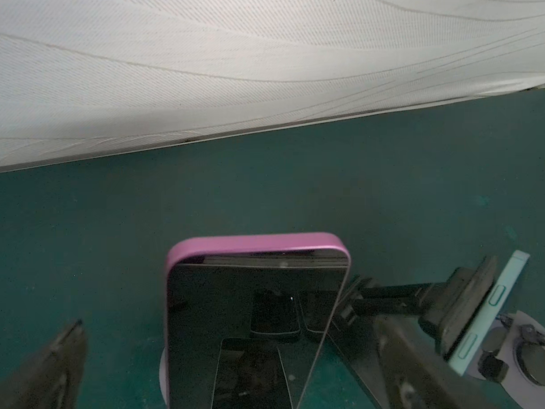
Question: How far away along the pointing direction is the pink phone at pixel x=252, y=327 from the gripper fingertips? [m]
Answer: 0.022 m

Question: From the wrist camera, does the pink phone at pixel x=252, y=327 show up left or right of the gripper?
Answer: Right

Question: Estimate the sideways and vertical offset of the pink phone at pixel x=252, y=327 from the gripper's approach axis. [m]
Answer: Right 0.010 m, then down 0.024 m

